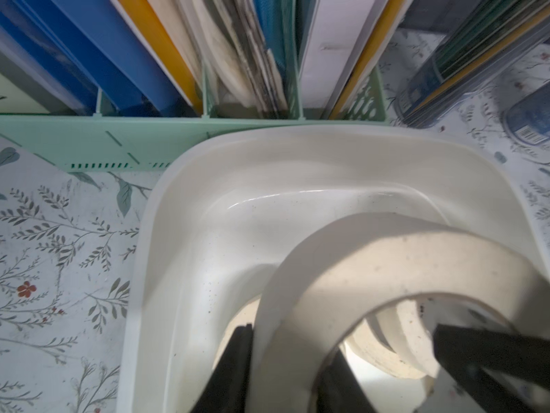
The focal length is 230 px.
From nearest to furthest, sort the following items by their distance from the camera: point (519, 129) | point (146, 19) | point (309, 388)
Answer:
point (309, 388) < point (146, 19) < point (519, 129)

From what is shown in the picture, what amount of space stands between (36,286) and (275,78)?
289 millimetres

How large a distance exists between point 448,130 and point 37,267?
1.666 ft

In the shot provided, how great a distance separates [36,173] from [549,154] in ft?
2.16

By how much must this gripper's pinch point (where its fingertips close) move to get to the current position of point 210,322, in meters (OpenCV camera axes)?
(-0.065, 0.057, 0.135)

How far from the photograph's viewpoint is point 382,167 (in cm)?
24.4

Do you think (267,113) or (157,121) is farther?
(267,113)

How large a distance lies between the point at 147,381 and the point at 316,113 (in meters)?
0.27

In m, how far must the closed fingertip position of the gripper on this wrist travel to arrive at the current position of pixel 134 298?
0.11

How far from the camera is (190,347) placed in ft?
0.73

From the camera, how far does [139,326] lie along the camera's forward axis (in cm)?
14.6

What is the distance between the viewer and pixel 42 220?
240 millimetres

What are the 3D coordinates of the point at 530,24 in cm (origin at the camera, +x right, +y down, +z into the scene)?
(20.6, -13.7, 18.1)

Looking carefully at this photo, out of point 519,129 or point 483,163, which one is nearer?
point 483,163

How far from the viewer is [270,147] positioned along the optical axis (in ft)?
0.64

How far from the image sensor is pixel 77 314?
22.3 cm

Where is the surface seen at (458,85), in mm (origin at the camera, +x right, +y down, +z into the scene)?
(198, -122, 244)

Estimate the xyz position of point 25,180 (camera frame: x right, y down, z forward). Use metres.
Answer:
(-0.261, -0.026, 0.247)

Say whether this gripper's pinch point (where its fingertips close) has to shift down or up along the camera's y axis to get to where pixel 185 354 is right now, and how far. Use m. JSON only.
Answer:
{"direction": "down", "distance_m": 0.081}

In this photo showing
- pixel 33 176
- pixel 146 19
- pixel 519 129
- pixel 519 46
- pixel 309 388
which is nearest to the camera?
pixel 309 388

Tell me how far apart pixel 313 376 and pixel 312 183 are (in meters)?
0.21

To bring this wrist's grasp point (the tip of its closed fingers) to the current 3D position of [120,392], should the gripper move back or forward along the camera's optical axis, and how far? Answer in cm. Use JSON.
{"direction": "forward", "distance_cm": 4.2}

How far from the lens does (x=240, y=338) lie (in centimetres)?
8.3

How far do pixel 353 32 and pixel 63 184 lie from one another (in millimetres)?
312

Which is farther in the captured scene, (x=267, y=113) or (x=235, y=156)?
(x=267, y=113)

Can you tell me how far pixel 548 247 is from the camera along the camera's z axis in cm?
28.9

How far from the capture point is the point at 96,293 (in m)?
0.23
